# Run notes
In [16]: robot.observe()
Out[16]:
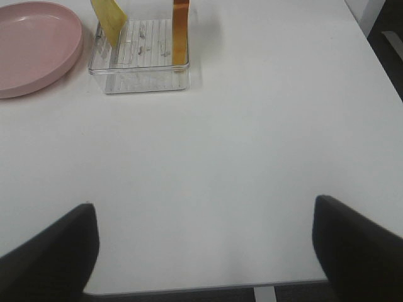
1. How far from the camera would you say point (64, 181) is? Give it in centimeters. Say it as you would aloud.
thirty-seven centimetres
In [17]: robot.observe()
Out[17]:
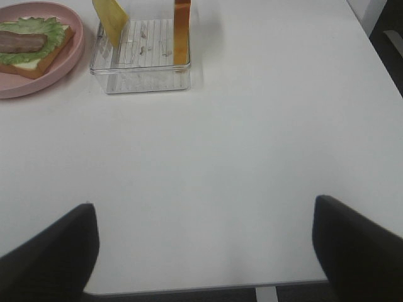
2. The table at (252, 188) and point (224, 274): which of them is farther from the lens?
the table at (252, 188)
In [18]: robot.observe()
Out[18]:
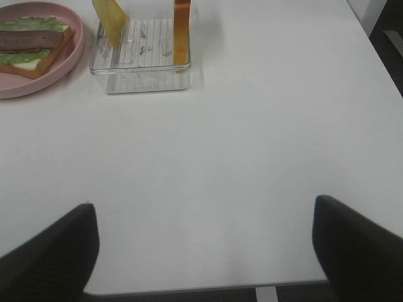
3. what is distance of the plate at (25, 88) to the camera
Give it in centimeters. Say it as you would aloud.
forty-three centimetres
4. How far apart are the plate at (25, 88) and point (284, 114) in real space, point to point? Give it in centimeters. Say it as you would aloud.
thirty-five centimetres
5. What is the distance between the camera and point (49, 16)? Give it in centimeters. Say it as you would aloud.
fifty-three centimetres
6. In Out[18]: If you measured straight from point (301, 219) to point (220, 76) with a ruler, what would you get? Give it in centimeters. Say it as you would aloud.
twenty-three centimetres
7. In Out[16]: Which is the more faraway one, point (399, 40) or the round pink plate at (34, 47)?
point (399, 40)
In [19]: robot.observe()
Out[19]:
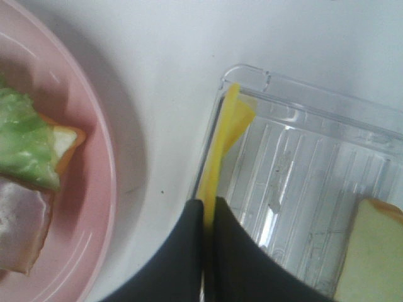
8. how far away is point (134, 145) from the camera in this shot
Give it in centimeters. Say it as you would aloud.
eighteen centimetres
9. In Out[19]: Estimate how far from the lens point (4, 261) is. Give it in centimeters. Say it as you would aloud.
fifteen centimetres
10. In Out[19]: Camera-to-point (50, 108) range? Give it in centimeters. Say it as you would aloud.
seventeen centimetres
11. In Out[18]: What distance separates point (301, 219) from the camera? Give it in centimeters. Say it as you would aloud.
thirty-three centimetres
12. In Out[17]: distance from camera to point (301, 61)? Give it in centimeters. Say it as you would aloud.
forty-seven centimetres
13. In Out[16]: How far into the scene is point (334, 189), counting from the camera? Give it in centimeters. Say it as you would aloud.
thirty-five centimetres
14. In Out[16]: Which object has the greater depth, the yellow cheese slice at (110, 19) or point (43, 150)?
the yellow cheese slice at (110, 19)
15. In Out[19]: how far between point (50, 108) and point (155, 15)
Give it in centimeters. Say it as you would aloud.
eight centimetres
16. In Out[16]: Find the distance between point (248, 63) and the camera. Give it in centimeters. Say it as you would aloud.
forty-seven centimetres
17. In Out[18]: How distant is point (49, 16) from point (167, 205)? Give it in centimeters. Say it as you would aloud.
forty centimetres
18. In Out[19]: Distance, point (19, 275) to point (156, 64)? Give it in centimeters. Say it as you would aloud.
fourteen centimetres
